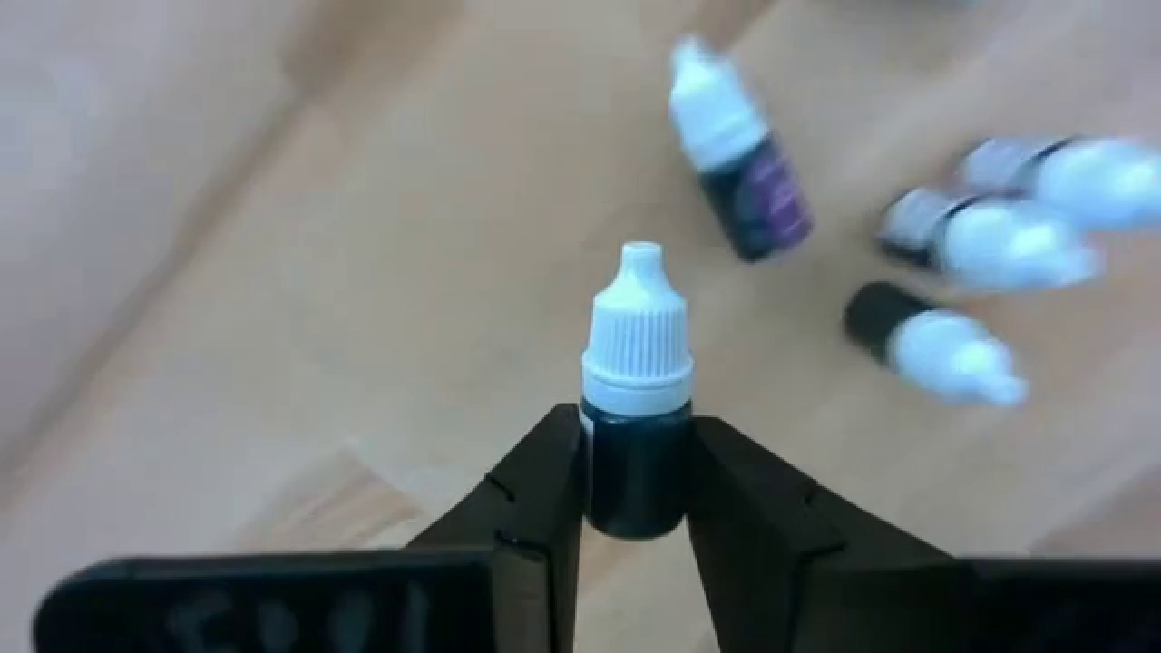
Seen from the camera, does reaching the dark bottle seen at (751, 189) from its right put the hand between the small white-capped bottle seen at (998, 242) and the dark bottle seen at (751, 189)?
[1] yes
[2] no
Answer: [1]
To tow the small white-capped bottle seen at (998, 242) farther from the dark bottle seen at (751, 189), which way should the robot drag it, left or right?
[1] left
[2] right
Answer: [2]
